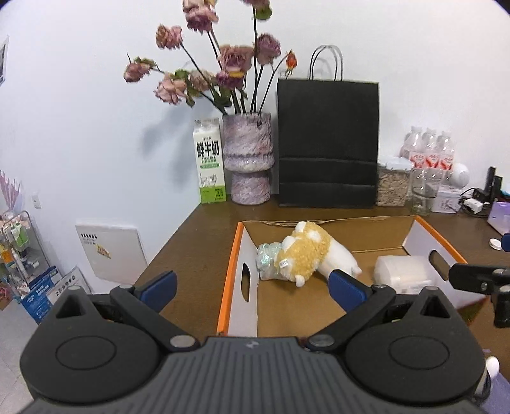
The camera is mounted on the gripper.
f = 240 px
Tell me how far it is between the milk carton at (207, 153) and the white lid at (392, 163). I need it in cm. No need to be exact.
About 49 centimeters, straight-line.
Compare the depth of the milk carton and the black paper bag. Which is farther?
The milk carton is further away.
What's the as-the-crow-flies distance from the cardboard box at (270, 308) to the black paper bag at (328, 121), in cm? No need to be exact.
About 45 centimeters, straight-line.
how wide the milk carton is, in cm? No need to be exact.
roughly 7 centimeters
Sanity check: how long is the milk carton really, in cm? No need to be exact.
Estimated 24 centimeters.
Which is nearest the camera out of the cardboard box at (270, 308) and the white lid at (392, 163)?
The cardboard box, it seems.
